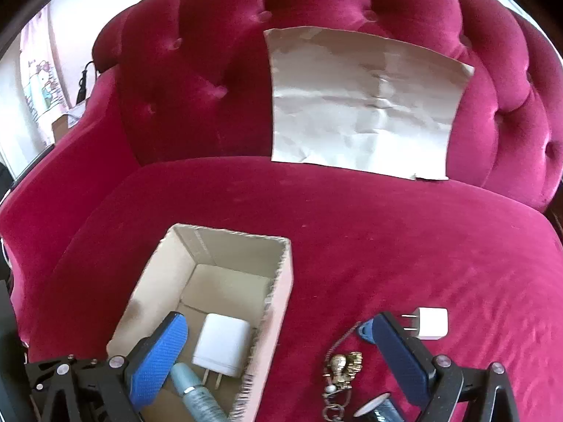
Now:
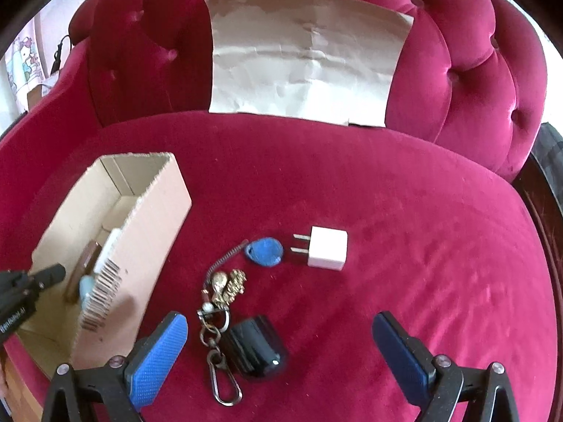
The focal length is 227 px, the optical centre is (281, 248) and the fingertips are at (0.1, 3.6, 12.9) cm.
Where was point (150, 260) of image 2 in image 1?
[268, 351]
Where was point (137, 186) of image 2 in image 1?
[224, 259]
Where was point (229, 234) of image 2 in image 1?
[338, 313]
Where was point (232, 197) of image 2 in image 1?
[331, 271]
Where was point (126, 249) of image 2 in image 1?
[259, 355]
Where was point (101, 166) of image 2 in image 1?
[175, 235]
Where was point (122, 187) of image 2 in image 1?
[200, 256]
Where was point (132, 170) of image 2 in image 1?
[218, 243]
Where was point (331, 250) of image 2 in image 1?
[436, 328]
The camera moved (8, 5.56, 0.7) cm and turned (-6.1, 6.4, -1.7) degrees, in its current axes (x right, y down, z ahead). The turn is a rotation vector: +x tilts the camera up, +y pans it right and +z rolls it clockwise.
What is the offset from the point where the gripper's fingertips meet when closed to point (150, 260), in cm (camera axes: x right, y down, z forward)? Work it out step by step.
Match in image 1: (268, 351)
Lens distortion: too large to triangulate
Depth by eye: about 17.1 cm
Right of the camera: about -11.2 cm
Down from the camera: about 1.0 cm
Offset = (right, down, depth) - fingertips = (-11.2, 1.0, 17.1) - (0.1, 3.6, 12.9) = (-11.3, -2.6, 4.2) cm
Is that point where the fingertips would close? no
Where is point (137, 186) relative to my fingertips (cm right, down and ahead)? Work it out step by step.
Match in image 1: (224, 259)
Lens distortion: too large to triangulate
Depth by eye: about 21.5 cm
Right of the camera: about -16.5 cm
Down from the camera: about -7.0 cm
Offset = (right, down, depth) - fingertips = (-16.5, -7.0, 21.5) - (0.1, 3.6, 12.9) = (-16.6, -10.6, 8.6) cm
Is that point where the fingertips would close? no
